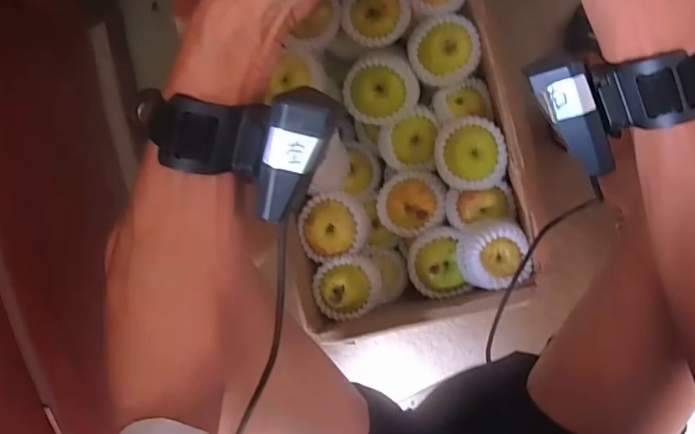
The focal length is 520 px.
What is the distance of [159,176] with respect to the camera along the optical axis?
0.251 metres

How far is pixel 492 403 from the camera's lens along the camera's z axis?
47.4cm

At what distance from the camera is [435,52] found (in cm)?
53.8

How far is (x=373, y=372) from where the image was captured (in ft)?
2.632

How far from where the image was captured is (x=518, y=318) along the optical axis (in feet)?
2.469

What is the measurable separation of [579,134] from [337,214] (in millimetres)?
373

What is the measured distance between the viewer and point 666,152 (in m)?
0.216

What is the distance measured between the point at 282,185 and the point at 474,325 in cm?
56.7

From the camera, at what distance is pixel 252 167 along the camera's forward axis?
0.859 ft

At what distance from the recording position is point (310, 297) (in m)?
0.589

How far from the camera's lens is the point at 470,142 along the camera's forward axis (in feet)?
1.725

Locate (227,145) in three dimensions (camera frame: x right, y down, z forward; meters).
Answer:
(-0.062, -0.036, 0.256)

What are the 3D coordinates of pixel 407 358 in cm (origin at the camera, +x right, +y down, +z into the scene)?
(9.1, 22.4, 79.0)

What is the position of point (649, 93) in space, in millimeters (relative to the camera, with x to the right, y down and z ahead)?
(137, -62, 205)
